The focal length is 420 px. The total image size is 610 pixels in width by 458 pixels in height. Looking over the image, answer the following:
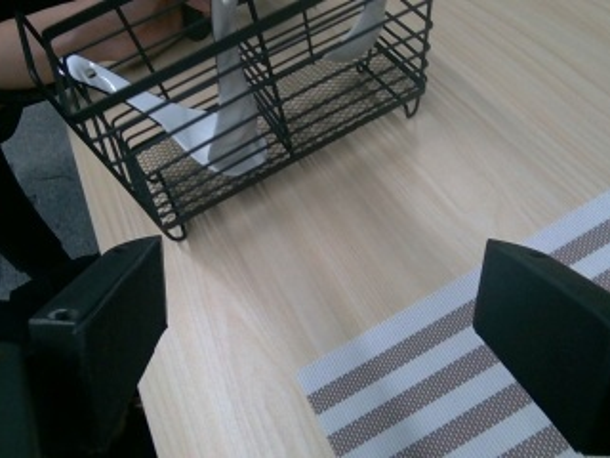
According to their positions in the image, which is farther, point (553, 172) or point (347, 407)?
point (553, 172)

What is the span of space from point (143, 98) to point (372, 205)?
0.529ft

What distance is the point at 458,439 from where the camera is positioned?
0.683 ft

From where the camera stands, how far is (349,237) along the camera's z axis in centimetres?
27.2

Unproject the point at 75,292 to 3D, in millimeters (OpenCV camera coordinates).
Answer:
(-40, 11, 69)

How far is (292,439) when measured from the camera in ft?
0.717

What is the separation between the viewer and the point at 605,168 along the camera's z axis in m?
0.269

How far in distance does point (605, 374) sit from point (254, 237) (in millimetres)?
231

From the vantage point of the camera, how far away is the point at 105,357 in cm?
6.7

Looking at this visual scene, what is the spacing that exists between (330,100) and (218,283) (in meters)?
0.161

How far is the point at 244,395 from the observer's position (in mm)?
233

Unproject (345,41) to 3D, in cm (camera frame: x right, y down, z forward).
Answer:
(2.6, -12.2, 27.0)

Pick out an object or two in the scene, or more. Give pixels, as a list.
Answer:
- striped placemat [485, 355]
- black wire basket [258, 115]

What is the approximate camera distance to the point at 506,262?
9.3cm

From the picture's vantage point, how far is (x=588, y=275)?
0.238 meters

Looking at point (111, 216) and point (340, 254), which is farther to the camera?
point (111, 216)

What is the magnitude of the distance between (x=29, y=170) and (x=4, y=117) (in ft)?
3.766

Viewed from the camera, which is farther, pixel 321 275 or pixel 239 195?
pixel 239 195
